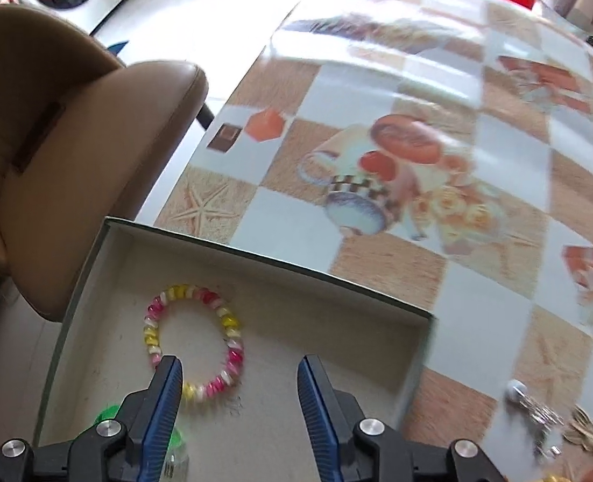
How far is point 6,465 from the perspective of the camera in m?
0.041

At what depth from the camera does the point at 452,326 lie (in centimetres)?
17.5

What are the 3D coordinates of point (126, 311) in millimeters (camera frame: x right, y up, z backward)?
(-118, -47, -205)

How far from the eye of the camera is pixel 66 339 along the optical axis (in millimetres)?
177

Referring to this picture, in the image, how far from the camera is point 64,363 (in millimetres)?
175

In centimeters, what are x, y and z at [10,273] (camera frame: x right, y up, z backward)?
(-50.5, -4.2, -42.7)

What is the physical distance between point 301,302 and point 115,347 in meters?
0.134

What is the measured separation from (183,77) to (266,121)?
32.8 cm

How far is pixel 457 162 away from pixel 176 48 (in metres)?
1.430

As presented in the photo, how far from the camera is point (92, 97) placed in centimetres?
50.4

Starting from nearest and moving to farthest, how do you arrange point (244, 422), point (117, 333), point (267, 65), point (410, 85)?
point (244, 422)
point (117, 333)
point (410, 85)
point (267, 65)

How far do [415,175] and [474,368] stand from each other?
0.126 metres

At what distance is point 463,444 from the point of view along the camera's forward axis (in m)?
0.069

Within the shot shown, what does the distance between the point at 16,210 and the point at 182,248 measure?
525mm

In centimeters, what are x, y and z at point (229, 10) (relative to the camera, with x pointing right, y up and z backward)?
(-25.0, 108.6, -125.2)

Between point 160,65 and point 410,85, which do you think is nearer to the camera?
point 410,85

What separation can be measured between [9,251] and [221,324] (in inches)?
20.79

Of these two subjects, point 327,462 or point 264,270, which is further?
point 264,270

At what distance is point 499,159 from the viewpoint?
203 millimetres

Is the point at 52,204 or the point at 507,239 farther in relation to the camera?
the point at 52,204

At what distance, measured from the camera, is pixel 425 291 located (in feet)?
0.605

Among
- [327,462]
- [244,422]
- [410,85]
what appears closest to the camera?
[327,462]

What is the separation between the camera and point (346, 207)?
0.210 m
